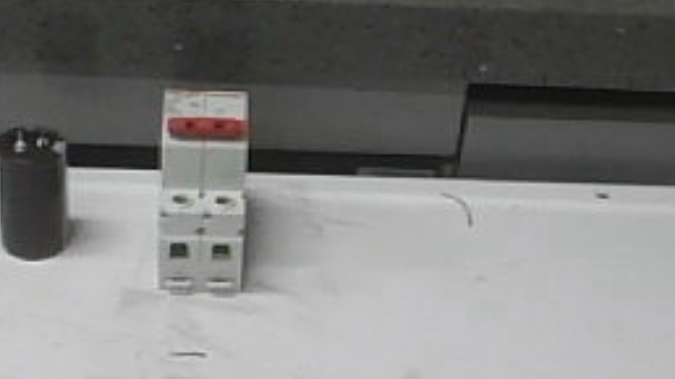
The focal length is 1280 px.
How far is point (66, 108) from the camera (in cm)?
60.8
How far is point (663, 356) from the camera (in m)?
0.521
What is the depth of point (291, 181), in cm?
61.7
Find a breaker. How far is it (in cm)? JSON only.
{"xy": [207, 124], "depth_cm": 51.9}
